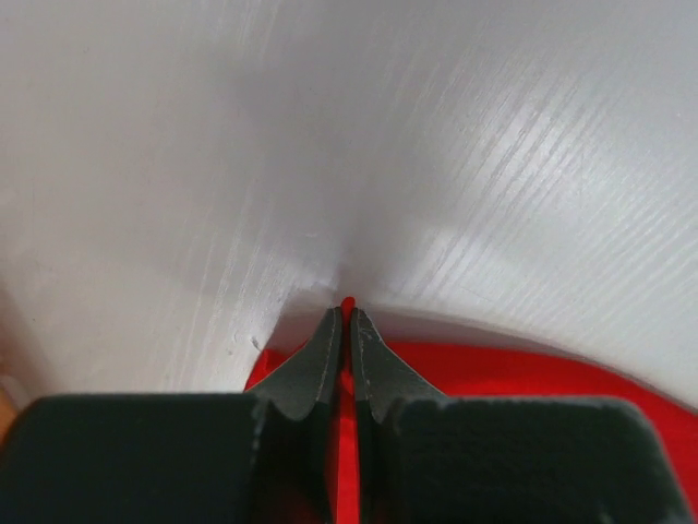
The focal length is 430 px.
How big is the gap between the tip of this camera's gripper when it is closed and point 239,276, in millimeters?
39

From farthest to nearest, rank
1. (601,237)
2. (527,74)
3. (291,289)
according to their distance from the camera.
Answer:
(291,289) > (601,237) > (527,74)

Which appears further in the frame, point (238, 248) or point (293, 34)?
point (238, 248)

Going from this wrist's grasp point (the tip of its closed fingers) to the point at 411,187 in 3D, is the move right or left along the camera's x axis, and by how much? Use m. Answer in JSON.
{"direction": "right", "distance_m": 0.022}

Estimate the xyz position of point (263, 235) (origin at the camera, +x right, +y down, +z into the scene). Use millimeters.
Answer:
(-27, -12, 144)

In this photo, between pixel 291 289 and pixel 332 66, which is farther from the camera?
pixel 291 289

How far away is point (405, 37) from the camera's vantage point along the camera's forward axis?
10.6 cm

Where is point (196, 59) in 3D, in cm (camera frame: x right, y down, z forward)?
(-4.0, -5.7, 11.5)

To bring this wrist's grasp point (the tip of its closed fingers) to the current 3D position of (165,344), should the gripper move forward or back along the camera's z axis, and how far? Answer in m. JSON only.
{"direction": "forward", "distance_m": 0.031}

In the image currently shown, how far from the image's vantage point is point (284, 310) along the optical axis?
161 millimetres

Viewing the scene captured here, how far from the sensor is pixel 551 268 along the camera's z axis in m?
0.135

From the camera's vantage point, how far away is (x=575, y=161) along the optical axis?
4.58 inches

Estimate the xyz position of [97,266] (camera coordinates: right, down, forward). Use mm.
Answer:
(-94, -1, 162)

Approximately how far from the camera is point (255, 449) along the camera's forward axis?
0.114 ft

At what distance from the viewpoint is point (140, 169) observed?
0.136 m

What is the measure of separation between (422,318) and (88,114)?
127 mm

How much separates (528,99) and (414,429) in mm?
106

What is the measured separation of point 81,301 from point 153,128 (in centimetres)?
8.8

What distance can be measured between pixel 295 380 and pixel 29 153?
0.122 metres

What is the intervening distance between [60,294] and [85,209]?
0.048 meters

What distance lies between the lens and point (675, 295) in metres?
0.134

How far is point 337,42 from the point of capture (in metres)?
0.108

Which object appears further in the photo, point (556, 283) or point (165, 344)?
point (165, 344)

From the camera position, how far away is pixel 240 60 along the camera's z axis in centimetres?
11.4

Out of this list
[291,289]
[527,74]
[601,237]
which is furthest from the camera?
[291,289]

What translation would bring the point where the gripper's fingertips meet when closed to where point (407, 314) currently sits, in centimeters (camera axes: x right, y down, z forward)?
(2.5, -0.1, 0.4)

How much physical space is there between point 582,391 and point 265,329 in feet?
0.393
